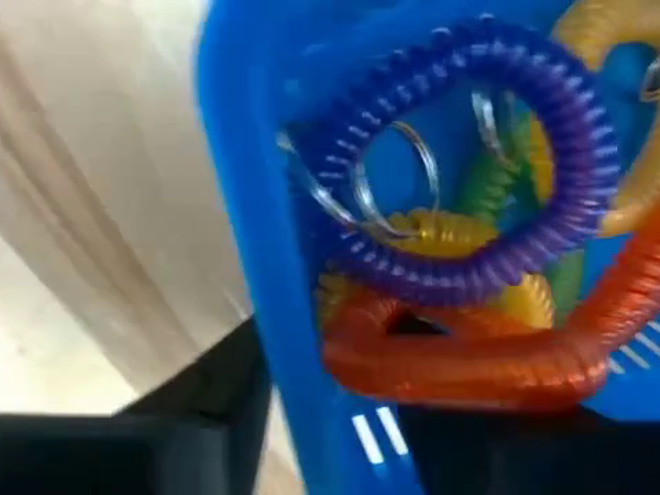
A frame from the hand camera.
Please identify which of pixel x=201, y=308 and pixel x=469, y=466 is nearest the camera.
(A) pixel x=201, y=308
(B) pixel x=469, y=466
(B) pixel x=469, y=466
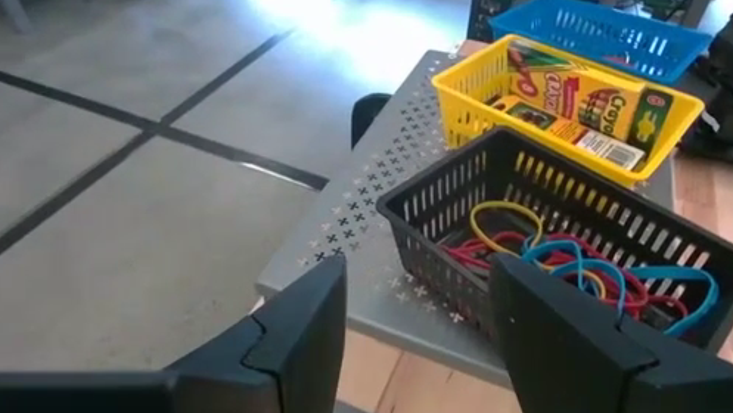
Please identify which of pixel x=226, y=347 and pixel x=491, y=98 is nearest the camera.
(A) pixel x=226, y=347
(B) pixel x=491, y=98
(A) pixel x=226, y=347
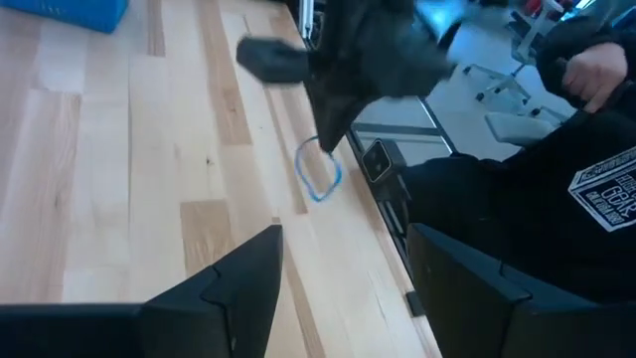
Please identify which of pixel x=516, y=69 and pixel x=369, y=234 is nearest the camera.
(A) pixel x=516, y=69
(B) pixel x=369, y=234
(B) pixel x=369, y=234
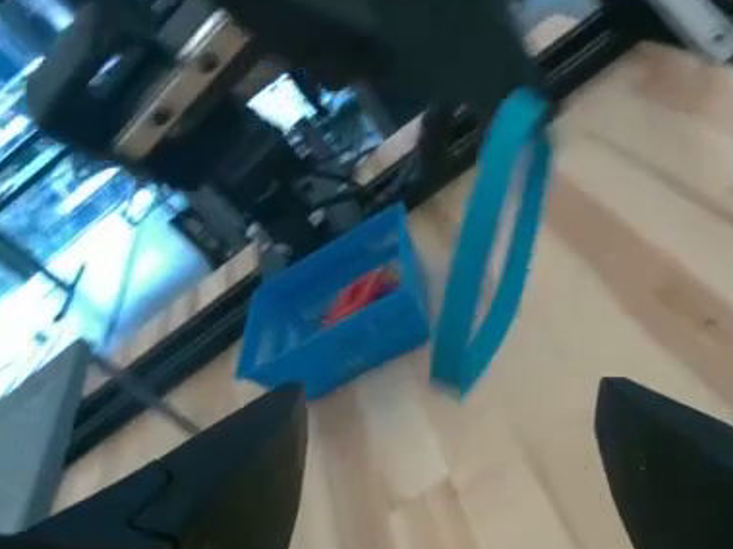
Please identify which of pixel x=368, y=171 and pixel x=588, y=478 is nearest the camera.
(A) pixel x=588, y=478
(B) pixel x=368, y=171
(A) pixel x=588, y=478
